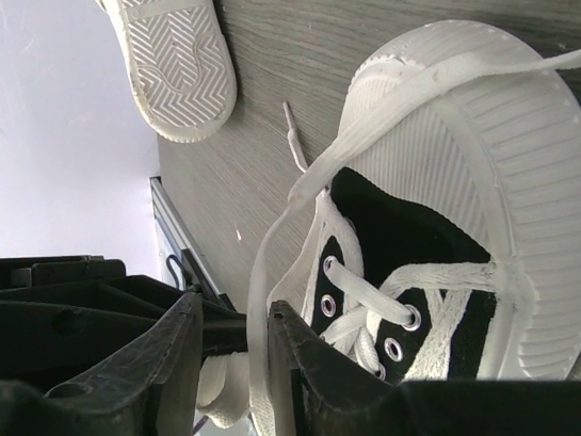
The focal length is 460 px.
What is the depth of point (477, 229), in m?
0.123
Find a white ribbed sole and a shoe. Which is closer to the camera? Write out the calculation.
White ribbed sole: at (512, 118), depth: about 11.5 cm
Shoe: at (163, 20), depth: about 33.4 cm
Depths: 11.5 < 33.4
Closer to the camera: white ribbed sole
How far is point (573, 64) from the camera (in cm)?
12.2
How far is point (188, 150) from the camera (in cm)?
52.9
